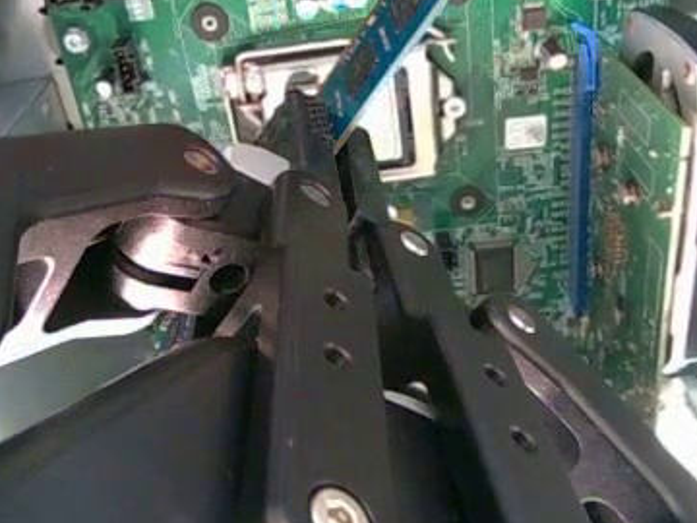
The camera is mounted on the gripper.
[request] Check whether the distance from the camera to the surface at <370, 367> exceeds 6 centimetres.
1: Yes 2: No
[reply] 1: Yes
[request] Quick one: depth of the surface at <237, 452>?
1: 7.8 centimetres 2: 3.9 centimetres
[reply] 1: 7.8 centimetres
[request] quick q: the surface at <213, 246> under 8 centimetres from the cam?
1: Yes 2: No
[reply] 2: No
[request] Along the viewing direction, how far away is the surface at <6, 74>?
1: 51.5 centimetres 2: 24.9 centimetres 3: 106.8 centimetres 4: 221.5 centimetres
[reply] 2: 24.9 centimetres
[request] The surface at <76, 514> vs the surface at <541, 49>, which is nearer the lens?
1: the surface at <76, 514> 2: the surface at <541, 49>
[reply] 1: the surface at <76, 514>
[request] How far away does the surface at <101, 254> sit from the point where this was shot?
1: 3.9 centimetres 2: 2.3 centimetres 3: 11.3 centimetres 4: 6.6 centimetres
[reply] 3: 11.3 centimetres
